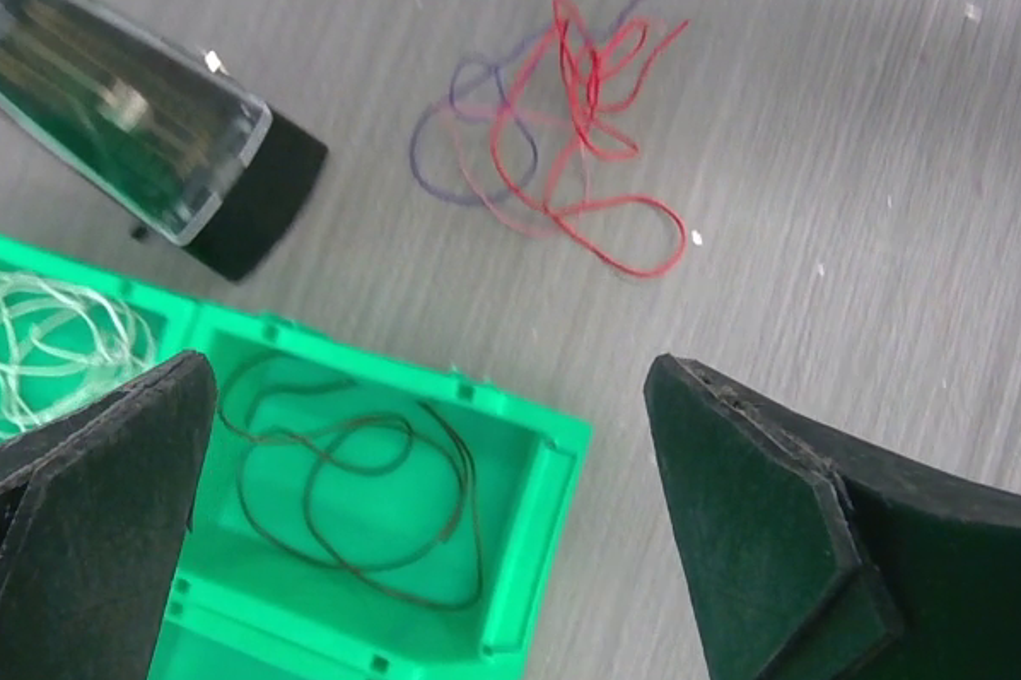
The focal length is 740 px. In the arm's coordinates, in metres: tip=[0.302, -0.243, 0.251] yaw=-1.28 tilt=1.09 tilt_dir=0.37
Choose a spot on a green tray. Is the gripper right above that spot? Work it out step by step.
Green tray: at (277, 624)
Spot straight below the gripper: (504, 404)
Offset right in the image ≈ -0.094 m
Offset up in the image ≈ -0.087 m
Image right, in the arm's axes = (cos(yaw), sin(yaw)) = (cos(-1.28), sin(-1.28)) = (0.287, -0.958)
Image up, in the arm's axes = (-sin(yaw), cos(yaw)) = (0.958, 0.287)
Move = offset right * image right + offset up * image up = -0.094 * (0.287, -0.958) + (-0.087) * (0.958, 0.287) = (-0.110, 0.065) m
Target = tip + move = (0.302, -0.243) + (-0.110, 0.065) = (0.192, -0.178) m
Length of the move = sqrt((-0.110)^2 + 0.065^2) = 0.128 m
Lined up (within 0.02 m)? 0.128 >= 0.02, so no
